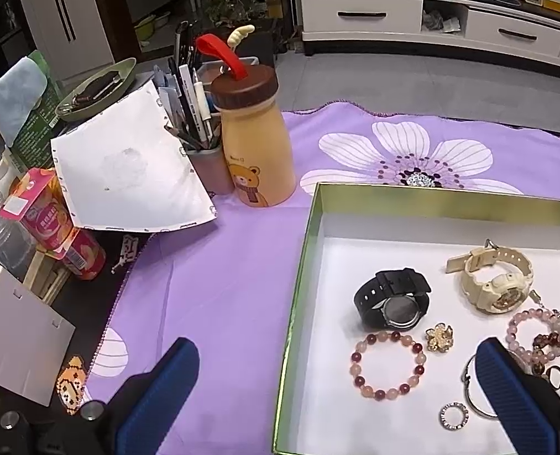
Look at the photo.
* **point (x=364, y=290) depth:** 22.6 cm.
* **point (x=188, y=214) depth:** 33.3 cm.
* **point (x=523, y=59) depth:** 135.9 cm.
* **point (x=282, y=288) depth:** 30.3 cm.
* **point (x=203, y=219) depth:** 33.4 cm.
